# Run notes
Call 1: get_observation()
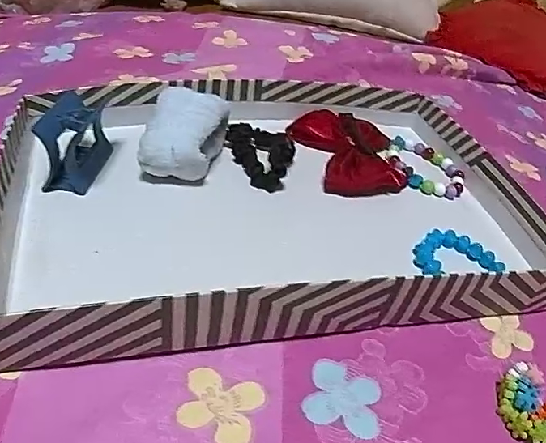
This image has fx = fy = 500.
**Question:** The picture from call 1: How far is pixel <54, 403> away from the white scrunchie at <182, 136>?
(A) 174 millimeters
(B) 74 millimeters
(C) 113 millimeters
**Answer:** A

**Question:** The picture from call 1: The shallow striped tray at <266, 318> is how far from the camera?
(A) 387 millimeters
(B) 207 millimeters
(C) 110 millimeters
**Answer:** B

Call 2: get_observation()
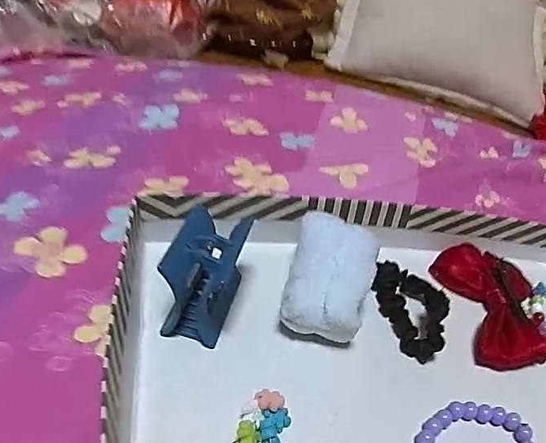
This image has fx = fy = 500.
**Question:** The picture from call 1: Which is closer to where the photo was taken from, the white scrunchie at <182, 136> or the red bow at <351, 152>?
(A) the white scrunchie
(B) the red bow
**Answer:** A

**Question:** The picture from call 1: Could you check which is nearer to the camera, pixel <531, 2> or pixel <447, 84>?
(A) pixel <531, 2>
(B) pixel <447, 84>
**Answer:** B

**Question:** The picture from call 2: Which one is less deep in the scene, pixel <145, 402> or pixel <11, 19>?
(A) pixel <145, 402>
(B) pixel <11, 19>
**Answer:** A

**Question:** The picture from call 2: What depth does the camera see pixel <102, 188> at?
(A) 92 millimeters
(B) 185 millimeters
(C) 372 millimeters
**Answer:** C

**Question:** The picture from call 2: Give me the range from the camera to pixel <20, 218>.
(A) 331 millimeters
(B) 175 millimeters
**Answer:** A

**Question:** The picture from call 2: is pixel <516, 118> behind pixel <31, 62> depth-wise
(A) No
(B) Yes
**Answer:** B

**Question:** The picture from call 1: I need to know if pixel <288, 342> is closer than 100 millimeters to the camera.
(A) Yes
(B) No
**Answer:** B

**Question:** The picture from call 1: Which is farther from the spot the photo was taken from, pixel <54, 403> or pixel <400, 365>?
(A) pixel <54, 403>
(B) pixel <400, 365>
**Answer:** B

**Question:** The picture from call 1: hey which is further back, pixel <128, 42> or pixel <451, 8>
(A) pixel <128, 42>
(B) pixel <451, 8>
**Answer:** B

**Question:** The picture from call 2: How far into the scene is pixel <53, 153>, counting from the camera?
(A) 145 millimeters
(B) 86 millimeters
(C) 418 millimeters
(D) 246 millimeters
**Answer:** C

